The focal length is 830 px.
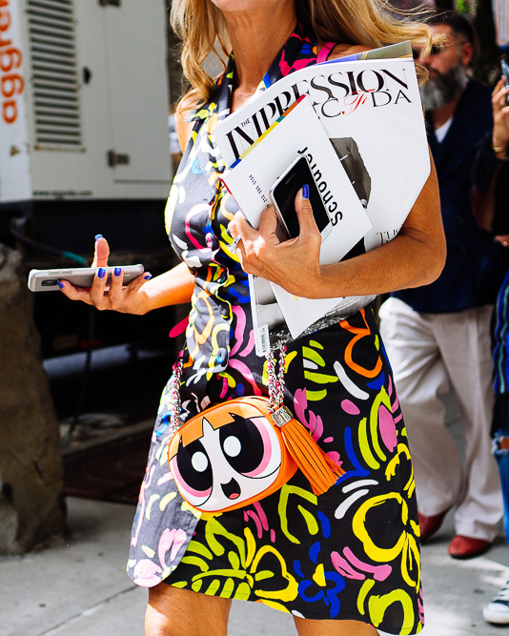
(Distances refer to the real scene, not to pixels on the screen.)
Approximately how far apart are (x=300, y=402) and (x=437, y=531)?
2.48 m

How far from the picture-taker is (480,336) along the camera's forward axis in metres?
3.44

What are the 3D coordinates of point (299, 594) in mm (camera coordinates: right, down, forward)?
(84, 514, 1540)

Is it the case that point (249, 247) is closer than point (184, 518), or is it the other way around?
point (249, 247)

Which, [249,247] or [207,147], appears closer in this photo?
[249,247]

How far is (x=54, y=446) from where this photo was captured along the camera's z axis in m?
3.66

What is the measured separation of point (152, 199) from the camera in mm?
5945

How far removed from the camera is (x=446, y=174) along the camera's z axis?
337 cm

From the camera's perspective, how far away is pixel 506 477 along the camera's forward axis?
9.45ft

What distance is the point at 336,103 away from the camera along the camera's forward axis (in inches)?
49.2

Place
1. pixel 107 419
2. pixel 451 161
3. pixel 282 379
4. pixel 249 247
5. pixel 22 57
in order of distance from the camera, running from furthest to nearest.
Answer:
1. pixel 107 419
2. pixel 22 57
3. pixel 451 161
4. pixel 282 379
5. pixel 249 247

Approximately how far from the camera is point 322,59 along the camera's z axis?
4.99 ft

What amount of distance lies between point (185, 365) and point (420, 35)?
799 mm

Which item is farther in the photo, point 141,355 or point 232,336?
point 141,355

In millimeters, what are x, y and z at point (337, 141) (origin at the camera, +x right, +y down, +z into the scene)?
(129, -273, 1283)

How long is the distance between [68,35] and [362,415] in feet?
15.1

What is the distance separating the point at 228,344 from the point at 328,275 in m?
0.32

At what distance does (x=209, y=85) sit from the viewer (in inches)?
70.0

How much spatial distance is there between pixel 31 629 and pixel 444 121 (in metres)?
2.58

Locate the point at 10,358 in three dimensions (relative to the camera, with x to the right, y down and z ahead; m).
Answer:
(-1.04, 0.17, 3.53)

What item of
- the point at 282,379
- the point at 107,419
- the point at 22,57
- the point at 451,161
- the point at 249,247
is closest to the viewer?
the point at 249,247

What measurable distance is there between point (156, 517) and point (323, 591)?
0.36 metres

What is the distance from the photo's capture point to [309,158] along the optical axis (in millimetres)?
1266
